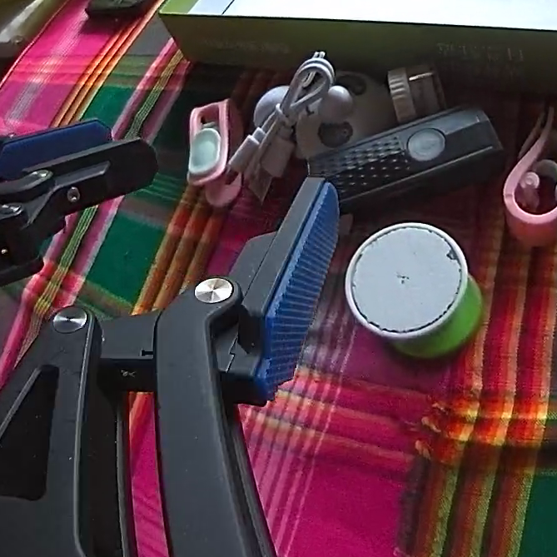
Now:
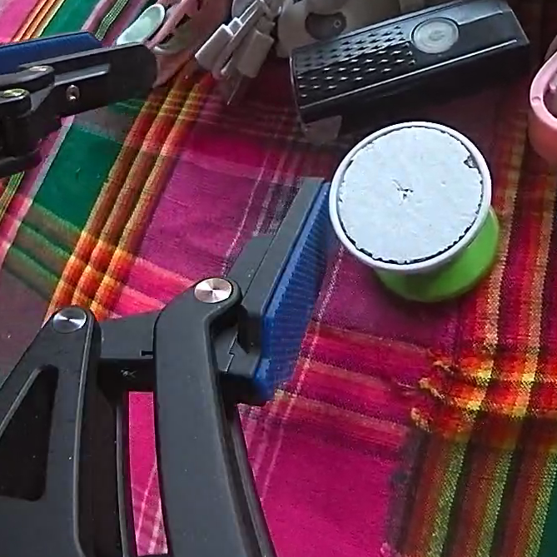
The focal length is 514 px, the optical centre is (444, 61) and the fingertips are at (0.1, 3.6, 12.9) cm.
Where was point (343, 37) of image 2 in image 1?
[350, 146]
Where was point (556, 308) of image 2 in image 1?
[529, 361]
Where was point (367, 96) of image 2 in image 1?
[372, 197]
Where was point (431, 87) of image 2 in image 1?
[424, 189]
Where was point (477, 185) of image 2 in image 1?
[457, 273]
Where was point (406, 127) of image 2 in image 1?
[402, 227]
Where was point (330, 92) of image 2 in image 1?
[342, 194]
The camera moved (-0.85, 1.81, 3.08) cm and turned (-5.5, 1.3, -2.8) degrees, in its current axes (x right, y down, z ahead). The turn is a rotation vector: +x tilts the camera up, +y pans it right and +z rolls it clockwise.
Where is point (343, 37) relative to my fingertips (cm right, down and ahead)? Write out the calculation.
Match in image 1: (350, 146)
Lens distortion: small
Corrected for the turn = (350, 146) rotated by (5.5, -1.3, 2.8) degrees = (336, 91)
Parallax in y = 91 − 37 = 54 px
Pixels from centre = 91 − 61 = 30 px
Depth = (focal length × move down − pixels from centre × move ahead) / parallax = (514 × 1.81 − 30 × 3.08) / 54 = (930.34 − 92.4) / 54 = 837.94 / 54 = 15.5 cm
Right of the camera = (x − centre x) × depth / focal length = (343 − 444) × 15.5 / 514 = -3.0 cm
Down from the camera = (y − centre y) × depth / focal length = (37 − 61) × 15.5 / 514 = -0.7 cm
Offset = (right, down, depth) − fingertips = (-3.0, -0.7, 15.5) − (0.1, 3.6, 12.9) = (-3.1, -4.3, 2.6) cm
Would the fingertips close on that exact spot? no
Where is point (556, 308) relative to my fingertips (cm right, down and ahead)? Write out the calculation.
Match in image 1: (529, 361)
Lens distortion: significant, but it mostly cancels in the depth
Corrected for the turn = (529, 361) rotated by (5.5, -1.3, 2.8) degrees = (500, 301)
Parallax in x = 500 − 556 = -56 px
Pixels from centre = 500 − 444 = 56 px
Depth = (focal length × move right − pixels from centre × move ahead) / parallax = (514 × (-0.85) − 56 × 3.08) / (-56) = (-436.9 − 172.48) / (-56) = -609.38 / (-56) = 10.9 cm
Right of the camera ≈ 2.6 cm
Down from the camera ≈ 5.8 cm
Offset = (right, down, depth) − fingertips = (2.6, 5.8, 10.9) − (0.1, 3.6, 12.9) = (2.5, 2.2, -2.0) cm
Would the fingertips close on that exact spot? maybe
